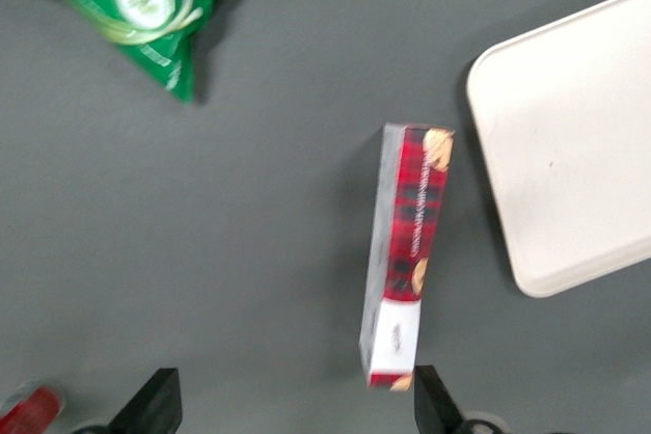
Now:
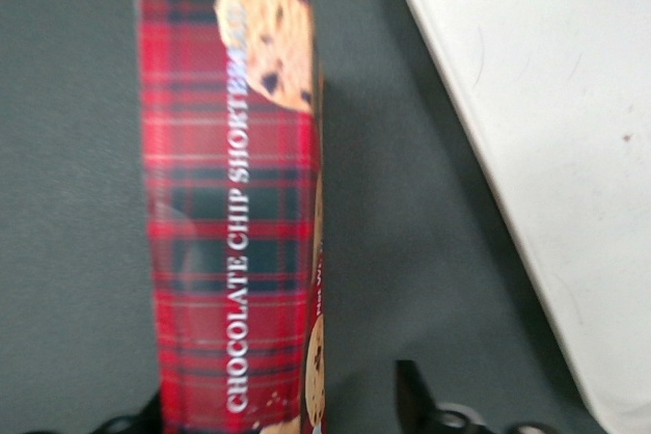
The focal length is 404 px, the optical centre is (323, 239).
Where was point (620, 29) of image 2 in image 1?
[556, 115]
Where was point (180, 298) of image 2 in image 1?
[403, 221]
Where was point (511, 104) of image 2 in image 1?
[504, 144]
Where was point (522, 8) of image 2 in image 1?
[517, 102]
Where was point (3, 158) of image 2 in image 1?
[279, 149]
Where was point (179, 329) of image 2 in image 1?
[401, 230]
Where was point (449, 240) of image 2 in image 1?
[468, 201]
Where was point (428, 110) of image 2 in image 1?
[468, 143]
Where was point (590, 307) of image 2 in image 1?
[523, 236]
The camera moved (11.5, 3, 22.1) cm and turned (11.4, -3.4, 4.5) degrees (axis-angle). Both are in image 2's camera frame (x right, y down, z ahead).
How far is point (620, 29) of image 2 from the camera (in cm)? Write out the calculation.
Same point in image 1: (556, 115)
Lens distortion: small
With the camera's turn undone = (556, 115) rotated by (-11.4, 3.4, -4.5) degrees = (570, 178)
Disparity in y = 178 - 29 = 149 px
Pixels from centre = 178 - 239 = -61 px
Depth = (focal length * move down - pixels from centre * move ahead) / disparity = (404 * 3 - (-61) * 22.1) / 149 = (1212 - (-1348.1)) / 149 = 2560.1 / 149 = 17.2 cm
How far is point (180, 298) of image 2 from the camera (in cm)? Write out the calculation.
Same point in image 1: (403, 221)
Lens distortion: small
With the camera's turn undone = (403, 221) rotated by (-11.4, 3.4, -4.5) degrees = (431, 295)
Disparity in x = 431 - 180 = 251 px
Pixels from centre = 431 - 323 = 108 px
Depth = (focal length * move right - pixels from centre * move ahead) / disparity = (404 * 11.5 - 108 * 22.1) / 251 = (4646 - 2386.8) / 251 = 2259.2 / 251 = 9.0 cm
